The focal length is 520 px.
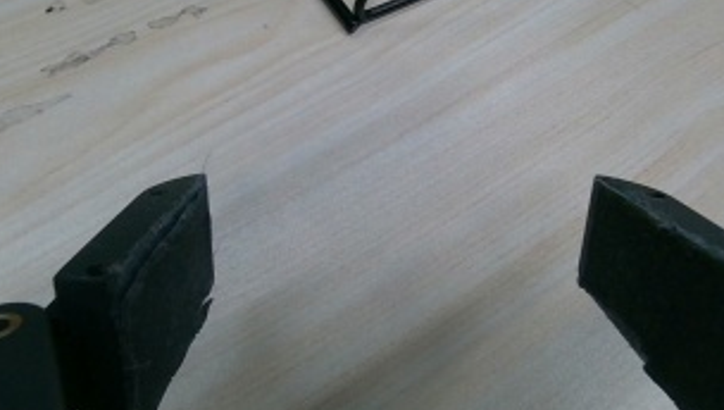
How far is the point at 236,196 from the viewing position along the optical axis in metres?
0.142

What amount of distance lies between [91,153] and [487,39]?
0.416ft

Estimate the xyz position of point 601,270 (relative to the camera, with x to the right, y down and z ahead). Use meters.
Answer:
(0.043, 0.012, 0.095)

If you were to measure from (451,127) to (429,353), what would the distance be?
6.5 cm

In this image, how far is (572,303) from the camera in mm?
135

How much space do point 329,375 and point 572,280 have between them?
2.66 inches

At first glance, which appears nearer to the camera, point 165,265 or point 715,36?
point 165,265

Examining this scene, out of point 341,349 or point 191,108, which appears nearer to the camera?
point 341,349

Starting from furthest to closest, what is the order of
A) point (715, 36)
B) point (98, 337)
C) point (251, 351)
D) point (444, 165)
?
point (715, 36), point (444, 165), point (251, 351), point (98, 337)

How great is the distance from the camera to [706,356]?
0.072 metres

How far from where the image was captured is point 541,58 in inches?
6.54

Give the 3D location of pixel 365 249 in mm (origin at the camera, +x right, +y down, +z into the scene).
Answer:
(1, 12, 138)

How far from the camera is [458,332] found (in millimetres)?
131

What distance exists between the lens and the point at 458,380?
12.7 centimetres

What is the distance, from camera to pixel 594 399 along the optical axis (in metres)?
0.127

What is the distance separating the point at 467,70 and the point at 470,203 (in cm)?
4.6

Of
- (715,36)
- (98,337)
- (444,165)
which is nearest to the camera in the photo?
(98,337)

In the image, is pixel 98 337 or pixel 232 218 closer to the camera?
pixel 98 337

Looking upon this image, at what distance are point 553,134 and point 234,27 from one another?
0.106 metres

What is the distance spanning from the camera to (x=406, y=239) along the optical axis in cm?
14.0

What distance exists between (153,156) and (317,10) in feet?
0.235

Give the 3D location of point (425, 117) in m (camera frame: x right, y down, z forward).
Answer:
(0.019, -0.026, 0.155)

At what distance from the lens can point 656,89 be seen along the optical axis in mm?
164
